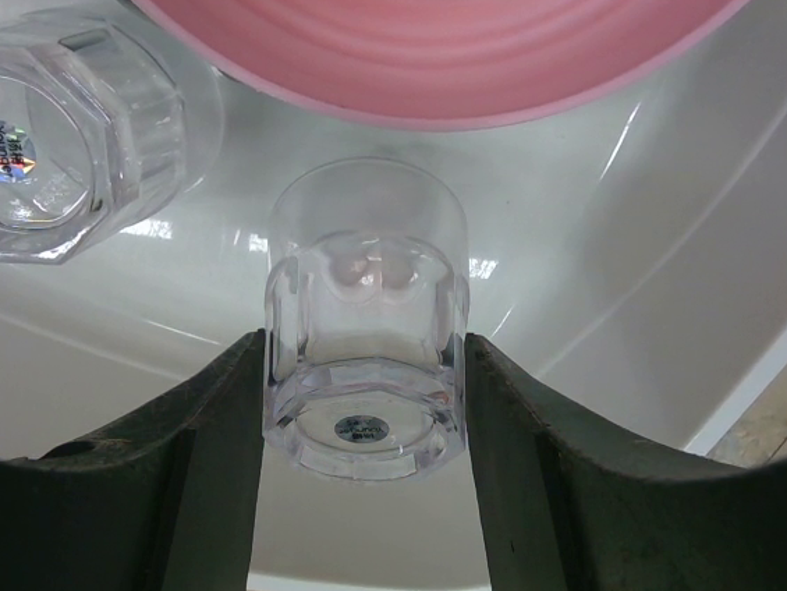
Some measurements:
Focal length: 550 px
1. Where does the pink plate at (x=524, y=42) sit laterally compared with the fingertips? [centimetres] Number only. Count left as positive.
-4.0
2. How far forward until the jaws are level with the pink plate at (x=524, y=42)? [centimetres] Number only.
5.4
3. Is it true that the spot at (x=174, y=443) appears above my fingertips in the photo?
no
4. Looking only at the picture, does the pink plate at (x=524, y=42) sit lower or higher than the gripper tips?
higher
